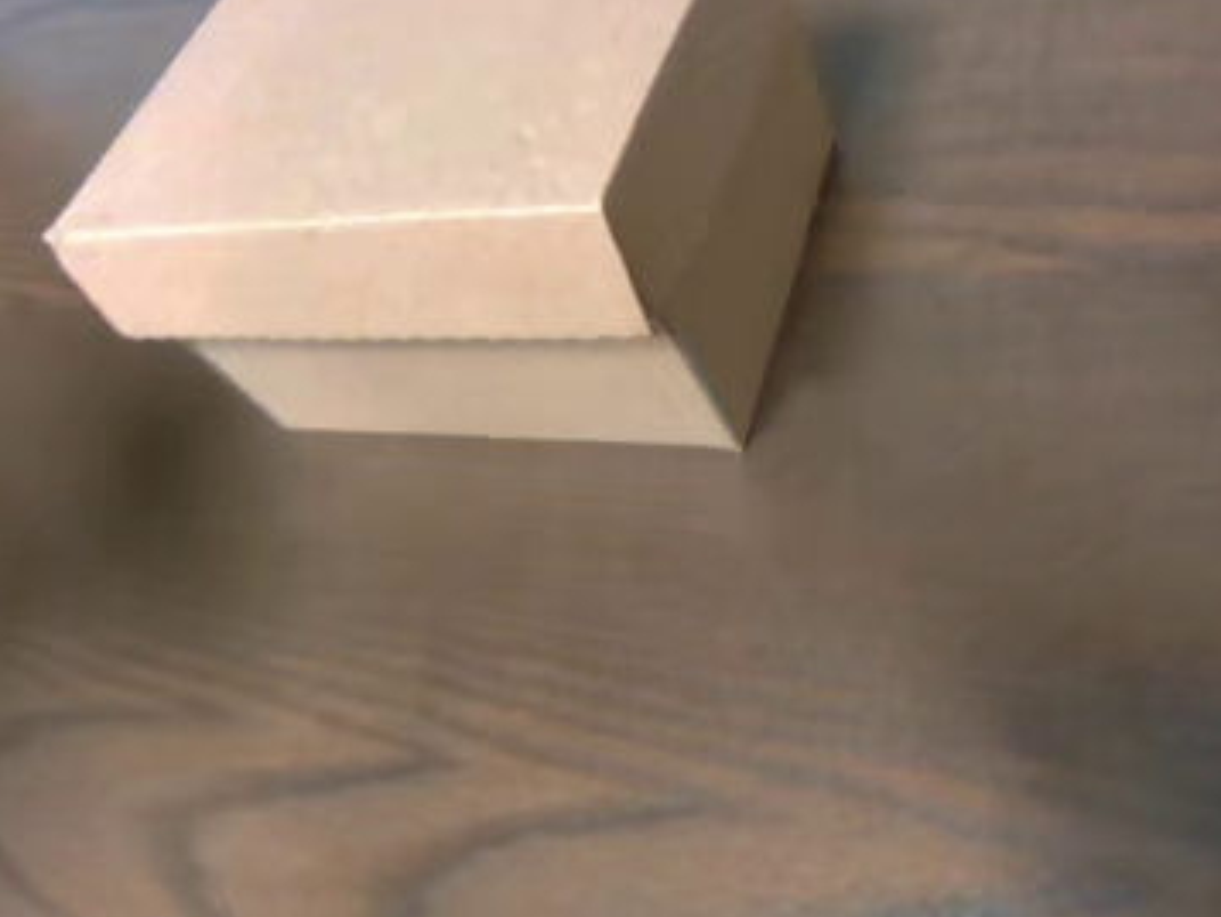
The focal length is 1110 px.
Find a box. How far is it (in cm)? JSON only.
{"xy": [446, 196], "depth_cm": 27.7}
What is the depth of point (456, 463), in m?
0.387
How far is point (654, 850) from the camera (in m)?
0.298
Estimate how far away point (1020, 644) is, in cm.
28.7
